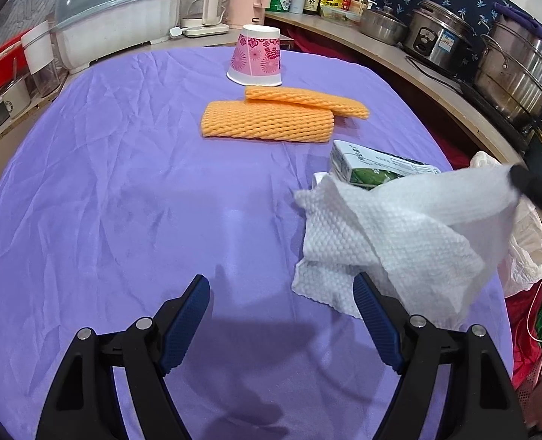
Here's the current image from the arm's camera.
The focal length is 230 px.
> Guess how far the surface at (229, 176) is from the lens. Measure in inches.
7.3in
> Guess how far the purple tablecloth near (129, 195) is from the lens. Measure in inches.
6.4in
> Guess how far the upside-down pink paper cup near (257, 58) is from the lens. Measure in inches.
9.7in
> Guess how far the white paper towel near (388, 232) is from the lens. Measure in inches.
4.7in
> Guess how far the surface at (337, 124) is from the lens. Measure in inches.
10.1in
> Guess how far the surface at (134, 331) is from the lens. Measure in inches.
2.6in
